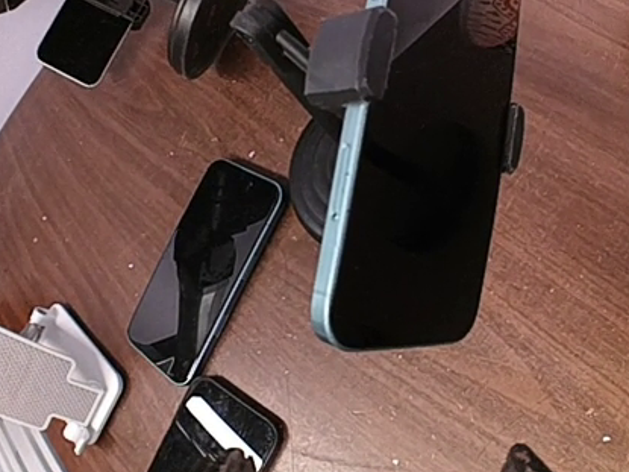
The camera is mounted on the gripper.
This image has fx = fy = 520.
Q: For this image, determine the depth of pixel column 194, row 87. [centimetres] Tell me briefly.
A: The range from the camera to pixel column 194, row 87 is 40.3 cm.
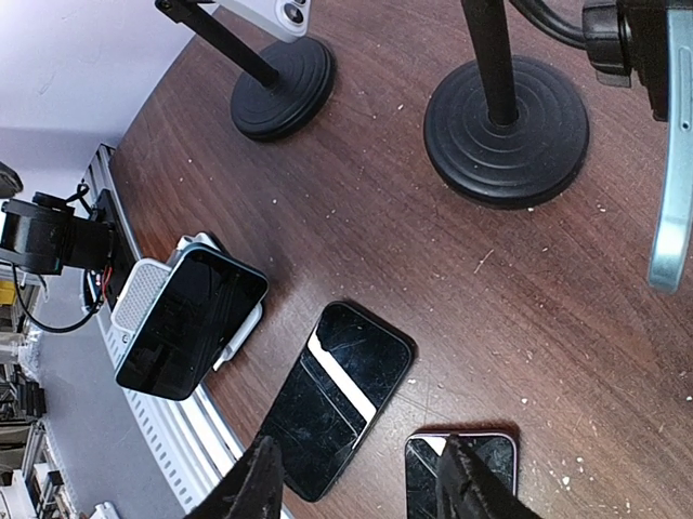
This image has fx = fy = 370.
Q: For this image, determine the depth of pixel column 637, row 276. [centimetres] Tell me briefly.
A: The range from the camera to pixel column 637, row 276 is 17.2 cm.
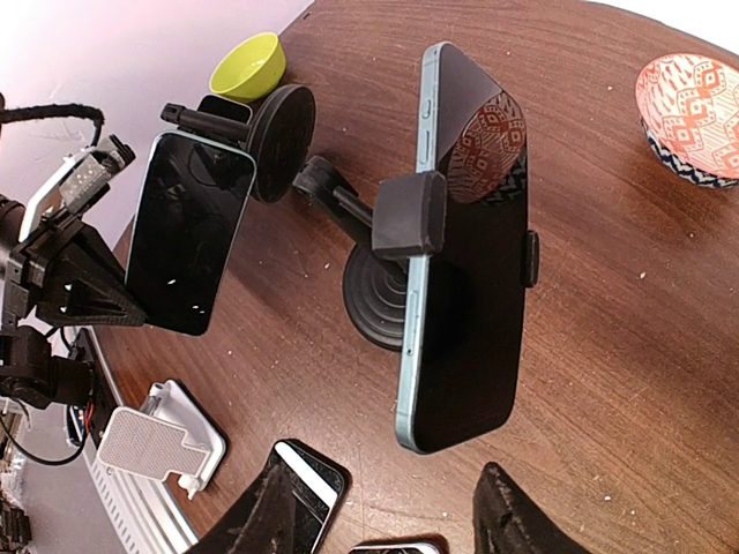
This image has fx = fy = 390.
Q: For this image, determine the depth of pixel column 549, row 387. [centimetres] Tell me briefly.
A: The range from the camera to pixel column 549, row 387 is 23.3 cm.
